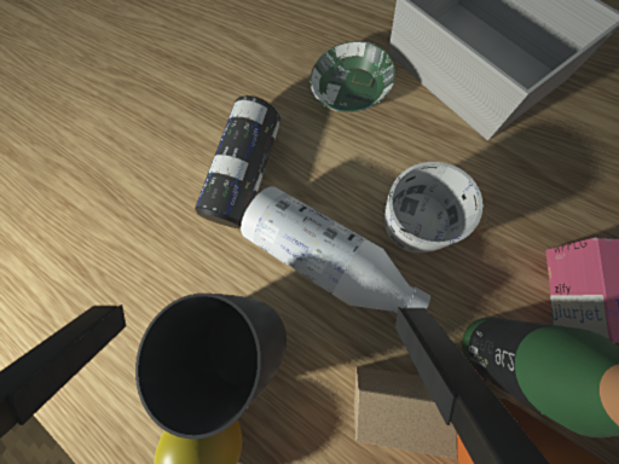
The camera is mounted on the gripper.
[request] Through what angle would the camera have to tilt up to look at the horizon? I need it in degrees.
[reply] 74
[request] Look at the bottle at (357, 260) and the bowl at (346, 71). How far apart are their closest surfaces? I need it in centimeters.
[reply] 11
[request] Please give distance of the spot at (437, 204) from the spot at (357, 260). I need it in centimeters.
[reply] 12
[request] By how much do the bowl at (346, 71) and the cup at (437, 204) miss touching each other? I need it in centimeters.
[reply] 9
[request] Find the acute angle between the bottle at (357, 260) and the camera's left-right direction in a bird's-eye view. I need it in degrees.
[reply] 33
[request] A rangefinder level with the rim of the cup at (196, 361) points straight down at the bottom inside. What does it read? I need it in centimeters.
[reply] 9
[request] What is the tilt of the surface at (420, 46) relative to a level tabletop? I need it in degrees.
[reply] 90
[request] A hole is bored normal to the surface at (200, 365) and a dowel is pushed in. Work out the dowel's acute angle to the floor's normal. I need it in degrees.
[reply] 85
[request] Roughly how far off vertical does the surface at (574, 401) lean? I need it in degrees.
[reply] 27
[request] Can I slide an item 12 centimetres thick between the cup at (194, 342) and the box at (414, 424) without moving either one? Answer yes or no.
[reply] no
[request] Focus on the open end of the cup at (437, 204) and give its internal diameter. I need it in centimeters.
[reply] 7
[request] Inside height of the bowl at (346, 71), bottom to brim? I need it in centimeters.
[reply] 2
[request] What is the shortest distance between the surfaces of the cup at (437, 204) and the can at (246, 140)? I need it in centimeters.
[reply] 13
